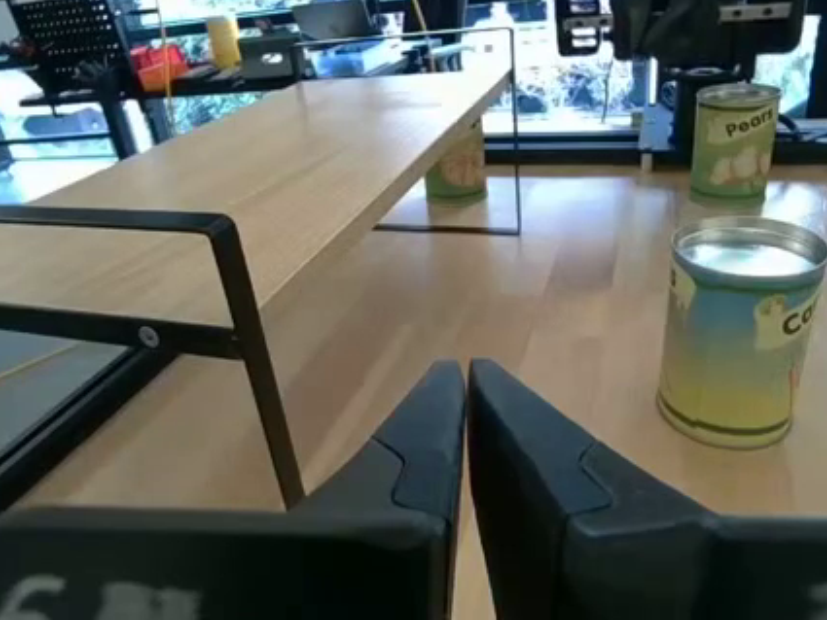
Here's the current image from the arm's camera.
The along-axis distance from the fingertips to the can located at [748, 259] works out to 18.6 centimetres.
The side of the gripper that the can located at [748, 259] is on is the right.
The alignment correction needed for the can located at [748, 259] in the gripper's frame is 15.4 centimetres right and 3.8 centimetres down.
